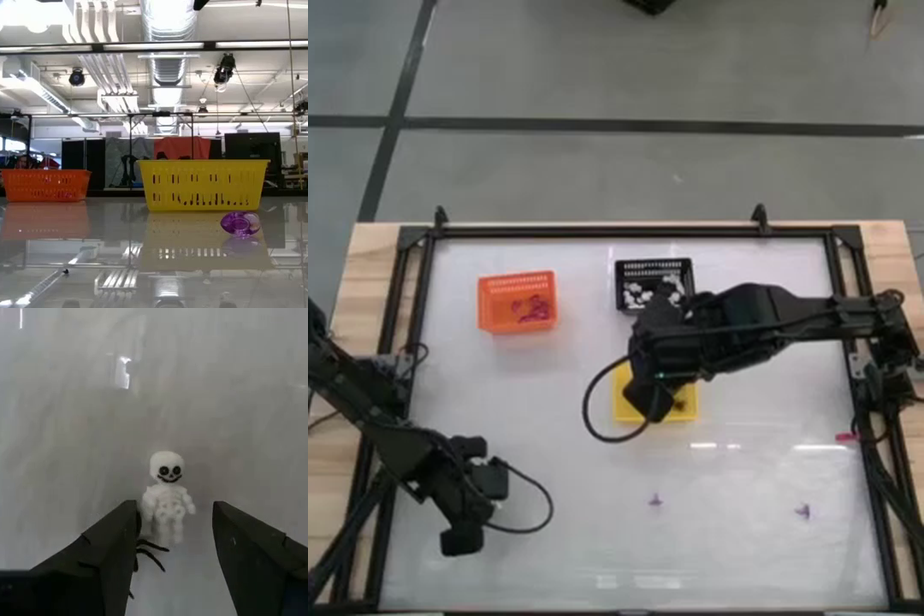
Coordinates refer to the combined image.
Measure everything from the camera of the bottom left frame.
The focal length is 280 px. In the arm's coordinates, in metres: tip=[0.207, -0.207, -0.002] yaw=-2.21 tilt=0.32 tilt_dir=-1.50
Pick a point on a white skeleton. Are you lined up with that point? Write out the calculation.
White skeleton: at (165, 494)
Spot straight below the gripper: (175, 513)
Offset right in the picture ~ -0.004 m
Offset up in the picture ~ 0.008 m
Picture right, in the arm's axes = (cos(yaw), sin(yaw)) = (cos(-2.21), sin(-2.21)) = (-0.597, -0.803)
Picture up, in the arm's axes = (-sin(yaw), cos(yaw)) = (0.803, -0.597)
Move = offset right * picture right + offset up * picture up = -0.004 * (-0.597, -0.803) + 0.008 * (0.803, -0.597) = (0.009, -0.002) m
Goal = tip + move = (0.207, -0.207) + (0.009, -0.002) = (0.216, -0.209) m
Length of the move = sqrt(0.009**2 + (-0.002)**2) = 0.009 m
Lined up (within 0.02 m)? 0.009 < 0.02, so yes
